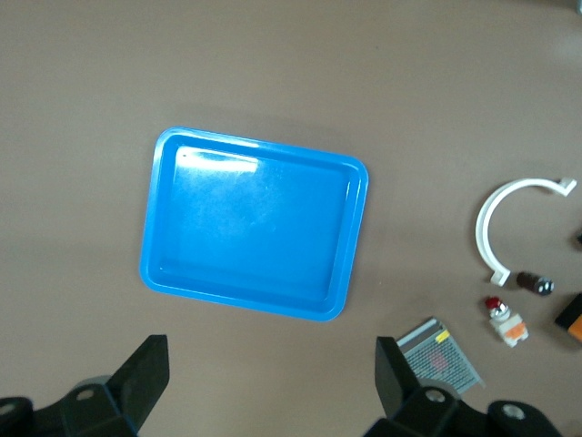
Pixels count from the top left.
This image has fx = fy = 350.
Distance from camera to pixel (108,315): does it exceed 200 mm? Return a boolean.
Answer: True
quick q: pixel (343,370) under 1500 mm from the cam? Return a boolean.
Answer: True
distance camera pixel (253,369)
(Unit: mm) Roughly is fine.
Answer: 604 mm.
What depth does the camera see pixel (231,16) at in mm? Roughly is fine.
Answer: 547 mm.
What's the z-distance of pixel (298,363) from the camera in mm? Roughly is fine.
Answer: 602 mm.
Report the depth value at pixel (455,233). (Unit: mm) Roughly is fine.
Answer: 577 mm.
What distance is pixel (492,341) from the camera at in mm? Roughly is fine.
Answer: 595 mm.
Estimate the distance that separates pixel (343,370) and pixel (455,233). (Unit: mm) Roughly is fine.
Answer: 299 mm.
